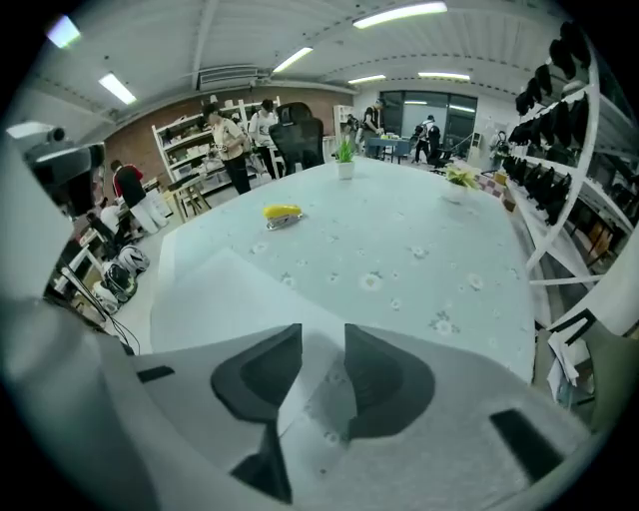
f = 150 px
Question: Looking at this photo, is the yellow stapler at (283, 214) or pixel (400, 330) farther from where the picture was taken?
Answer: The yellow stapler at (283, 214)

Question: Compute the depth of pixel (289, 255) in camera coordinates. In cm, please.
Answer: 18.7 cm

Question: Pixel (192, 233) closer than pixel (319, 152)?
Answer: Yes

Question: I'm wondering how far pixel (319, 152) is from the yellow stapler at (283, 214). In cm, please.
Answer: 127.1 cm

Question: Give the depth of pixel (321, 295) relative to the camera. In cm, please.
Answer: 14.2 cm

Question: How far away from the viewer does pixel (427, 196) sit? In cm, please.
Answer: 29.2 cm

